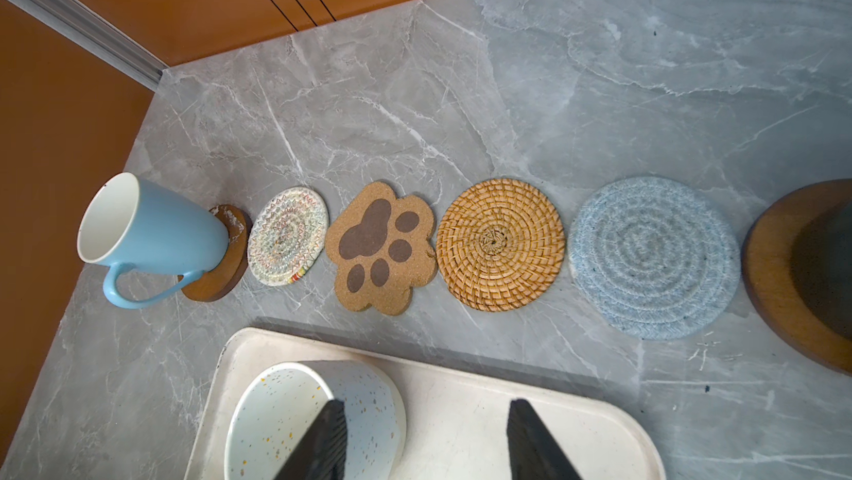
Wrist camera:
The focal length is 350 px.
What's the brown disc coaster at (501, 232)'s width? 4.2 inches
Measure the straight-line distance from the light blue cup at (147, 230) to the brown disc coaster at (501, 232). 12.5 inches
